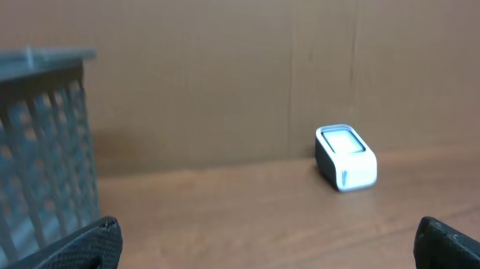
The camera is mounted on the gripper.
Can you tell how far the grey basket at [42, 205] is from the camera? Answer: 258 millimeters.
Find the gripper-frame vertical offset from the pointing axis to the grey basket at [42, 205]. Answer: 101 millimeters down.
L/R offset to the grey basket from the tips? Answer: 205 millimeters to the left.
